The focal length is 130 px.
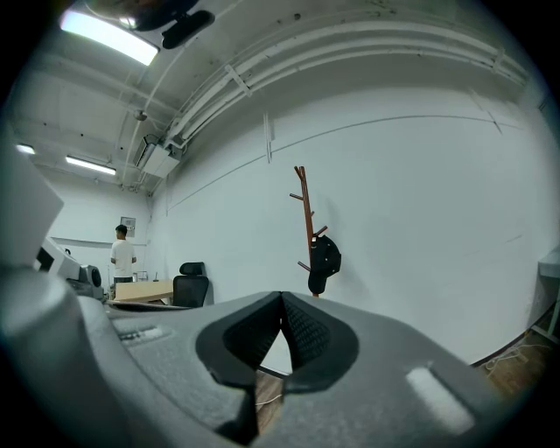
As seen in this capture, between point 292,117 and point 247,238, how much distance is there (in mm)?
1188

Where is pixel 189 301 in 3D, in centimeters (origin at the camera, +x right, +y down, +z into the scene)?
(-100.8, 86.2, 116.6)

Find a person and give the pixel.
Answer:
(122,254)

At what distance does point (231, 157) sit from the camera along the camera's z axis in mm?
1362

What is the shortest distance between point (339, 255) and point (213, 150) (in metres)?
1.967

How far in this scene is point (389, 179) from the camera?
646mm

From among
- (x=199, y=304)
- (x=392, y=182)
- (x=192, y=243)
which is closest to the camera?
(x=392, y=182)

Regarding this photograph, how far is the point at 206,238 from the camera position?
1370 millimetres

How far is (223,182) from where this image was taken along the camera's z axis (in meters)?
1.358

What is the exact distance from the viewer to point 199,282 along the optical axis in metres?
1.199

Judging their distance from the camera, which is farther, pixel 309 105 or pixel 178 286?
pixel 178 286

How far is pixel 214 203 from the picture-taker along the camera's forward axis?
1380mm

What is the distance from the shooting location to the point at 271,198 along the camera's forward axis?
40.31 inches

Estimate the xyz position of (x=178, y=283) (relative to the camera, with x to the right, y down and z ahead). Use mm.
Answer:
(-1151, 674, 1204)

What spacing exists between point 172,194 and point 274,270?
2576 millimetres

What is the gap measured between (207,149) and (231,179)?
982 millimetres

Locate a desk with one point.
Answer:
(144, 290)

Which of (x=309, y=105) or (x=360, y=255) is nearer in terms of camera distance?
(x=360, y=255)

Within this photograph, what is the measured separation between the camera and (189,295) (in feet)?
3.866
